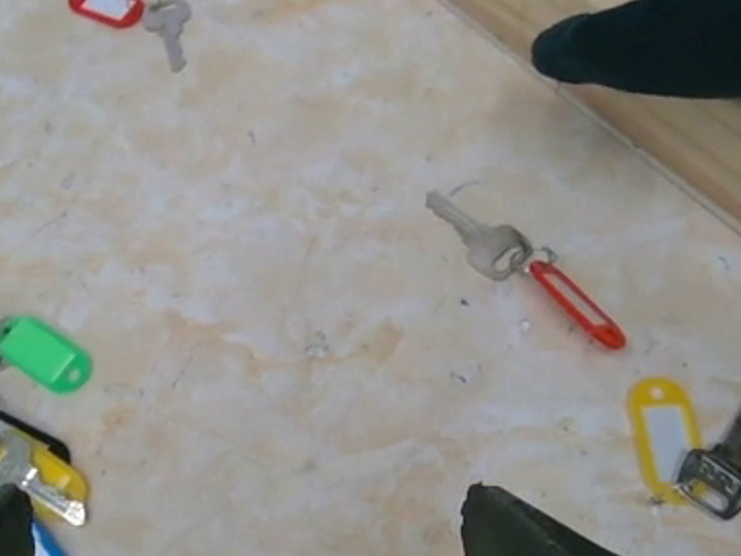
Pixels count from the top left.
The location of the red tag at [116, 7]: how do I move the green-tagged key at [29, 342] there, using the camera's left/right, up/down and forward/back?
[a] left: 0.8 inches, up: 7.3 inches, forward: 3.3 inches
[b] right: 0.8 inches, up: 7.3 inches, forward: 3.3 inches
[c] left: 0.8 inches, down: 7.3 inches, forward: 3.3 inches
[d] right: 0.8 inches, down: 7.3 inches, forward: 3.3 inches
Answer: [b]
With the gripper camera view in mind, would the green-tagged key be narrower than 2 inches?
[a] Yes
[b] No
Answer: [a]
